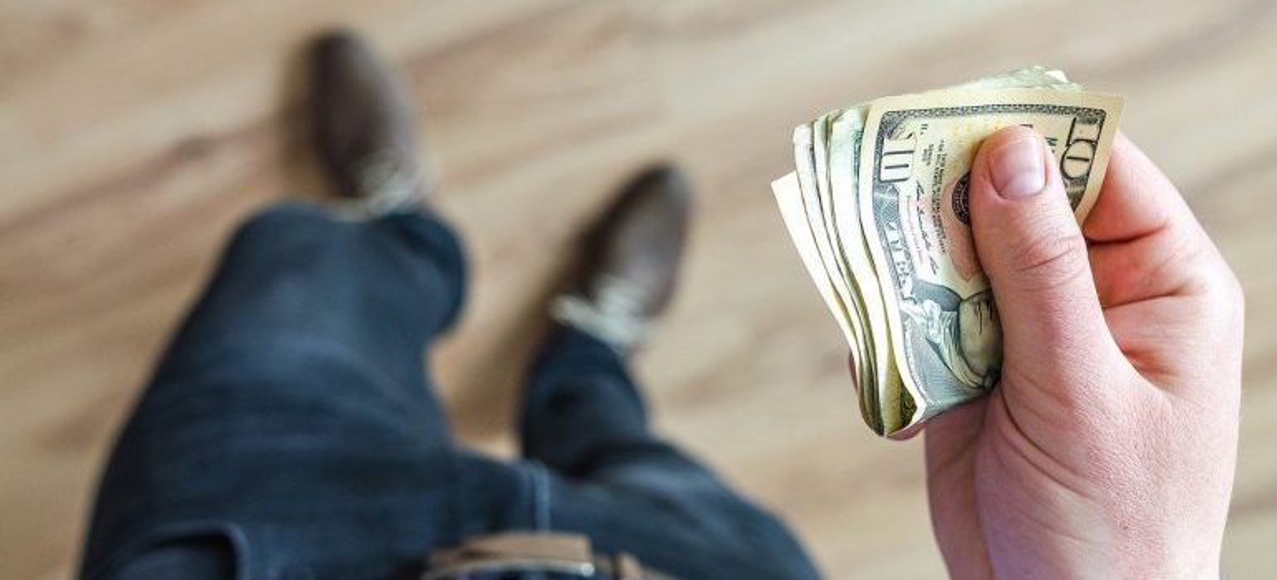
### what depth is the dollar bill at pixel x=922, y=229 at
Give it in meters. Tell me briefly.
0.297 m from the camera.

